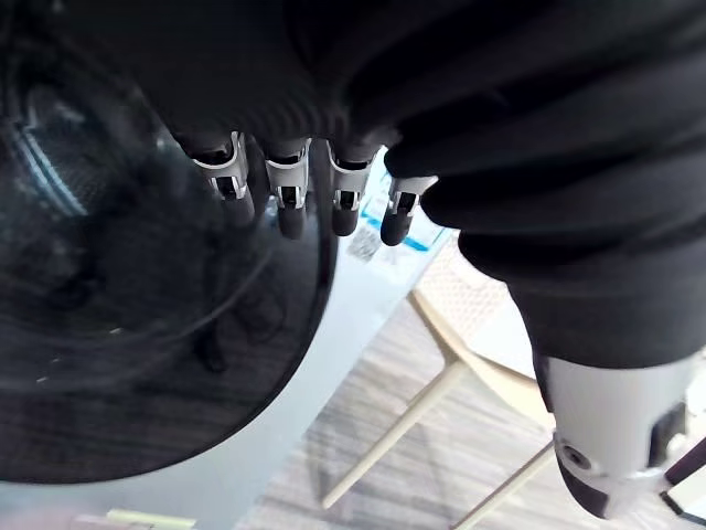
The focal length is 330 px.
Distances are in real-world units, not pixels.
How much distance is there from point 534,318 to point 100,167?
249 millimetres

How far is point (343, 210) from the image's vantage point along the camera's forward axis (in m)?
0.16

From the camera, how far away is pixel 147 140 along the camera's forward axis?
20.6cm

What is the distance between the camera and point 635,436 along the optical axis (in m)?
0.09

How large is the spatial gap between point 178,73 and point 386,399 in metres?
1.01

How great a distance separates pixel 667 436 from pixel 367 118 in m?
0.11

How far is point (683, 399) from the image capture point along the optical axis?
0.262ft

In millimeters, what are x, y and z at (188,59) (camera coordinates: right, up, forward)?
(-32, 41, 61)

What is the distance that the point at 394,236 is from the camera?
0.18 m

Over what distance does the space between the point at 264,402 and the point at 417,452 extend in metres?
0.74

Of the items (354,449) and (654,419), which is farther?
(354,449)

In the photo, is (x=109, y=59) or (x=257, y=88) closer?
(x=257, y=88)

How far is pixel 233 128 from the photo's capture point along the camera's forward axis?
0.08 metres

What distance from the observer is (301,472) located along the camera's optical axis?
0.69 meters

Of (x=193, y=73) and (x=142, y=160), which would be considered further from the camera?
(x=142, y=160)

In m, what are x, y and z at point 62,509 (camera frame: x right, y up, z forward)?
(-0.253, -0.196, 0.277)

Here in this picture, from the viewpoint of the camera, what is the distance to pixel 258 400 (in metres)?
0.27
